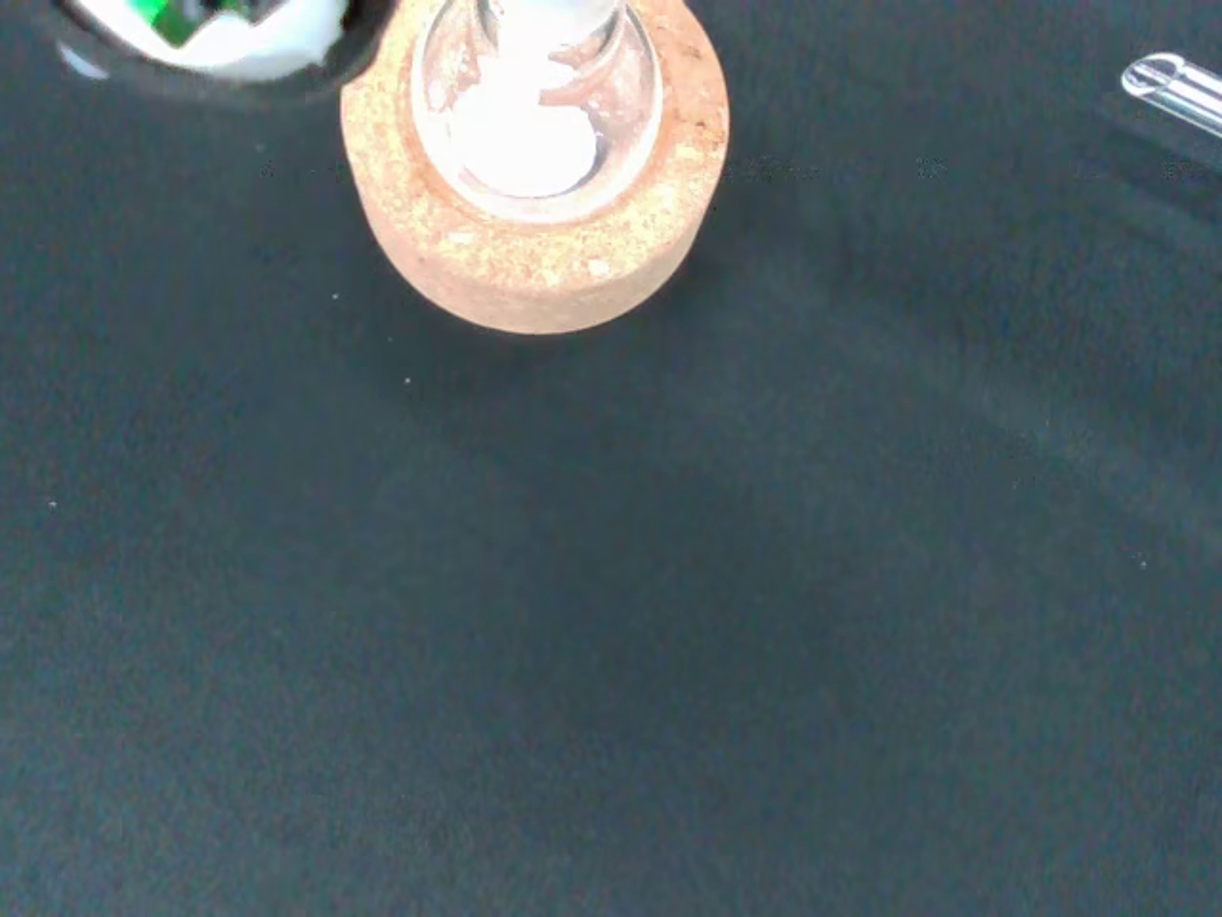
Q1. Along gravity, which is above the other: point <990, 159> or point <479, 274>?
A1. Of point <990, 159> and point <479, 274>, point <479, 274> is higher.

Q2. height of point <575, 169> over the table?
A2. Measured up from the table, point <575, 169> is at 1.2 inches.

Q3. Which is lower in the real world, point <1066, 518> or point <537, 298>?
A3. Of point <1066, 518> and point <537, 298>, point <1066, 518> is lower.

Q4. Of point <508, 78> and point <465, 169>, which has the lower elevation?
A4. Of point <508, 78> and point <465, 169>, point <465, 169> is lower.

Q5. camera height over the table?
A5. The lens's height over the table is 9.7 inches.

